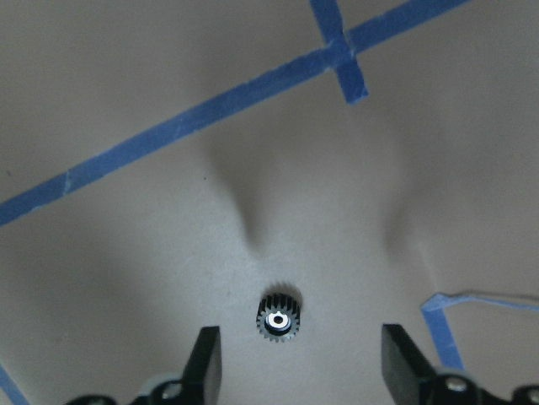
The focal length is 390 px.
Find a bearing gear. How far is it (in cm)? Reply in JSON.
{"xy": [278, 316], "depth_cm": 19.5}
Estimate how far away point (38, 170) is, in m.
0.187
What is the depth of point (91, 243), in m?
0.197
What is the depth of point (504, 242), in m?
0.183
